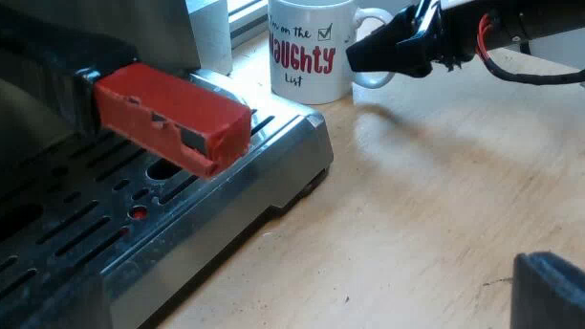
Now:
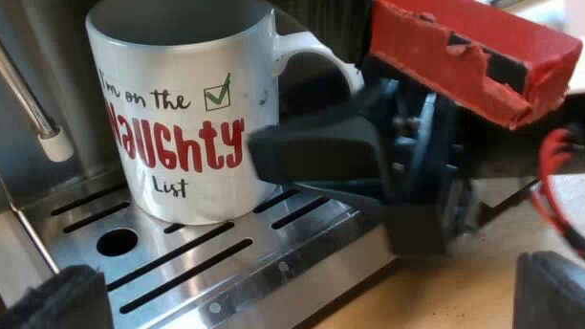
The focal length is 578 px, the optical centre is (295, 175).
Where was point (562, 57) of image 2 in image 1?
[231, 124]
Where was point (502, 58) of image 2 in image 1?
[187, 131]
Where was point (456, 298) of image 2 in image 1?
[259, 293]
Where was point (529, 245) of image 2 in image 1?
[316, 233]
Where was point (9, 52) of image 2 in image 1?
out of view
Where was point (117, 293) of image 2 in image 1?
out of view
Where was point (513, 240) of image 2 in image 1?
[304, 231]
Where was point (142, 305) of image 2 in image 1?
out of view
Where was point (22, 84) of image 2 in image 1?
out of view
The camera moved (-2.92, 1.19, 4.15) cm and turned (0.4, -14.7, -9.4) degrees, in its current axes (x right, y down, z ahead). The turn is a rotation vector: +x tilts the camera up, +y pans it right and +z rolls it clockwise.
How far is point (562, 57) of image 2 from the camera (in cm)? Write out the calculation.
Match in image 1: (231, 124)
Lens distortion: small
Corrected for the turn = (231, 124) rotated by (-0.4, 14.7, 9.4) degrees = (388, 130)
Parallax in x = 388 - 562 = -174 px
Pixels from centre = 388 - 295 = 93 px
Depth = (focal length * move right - pixels from centre * move ahead) / parallax = (578 * (-2.92) - 93 * 4.15) / (-174) = (-1687.76 - 385.95) / (-174) = -2073.71 / (-174) = 11.9 cm
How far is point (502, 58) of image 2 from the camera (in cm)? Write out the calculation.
Match in image 1: (187, 131)
Lens distortion: small
Corrected for the turn = (187, 131) rotated by (-0.4, 14.7, 9.4) degrees = (344, 131)
Parallax in x = 344 - 502 = -158 px
Pixels from centre = 344 - 295 = 49 px
Depth = (focal length * move right - pixels from centre * move ahead) / parallax = (578 * (-2.92) - 49 * 4.15) / (-158) = (-1687.76 - 203.35) / (-158) = -1891.11 / (-158) = 12.0 cm
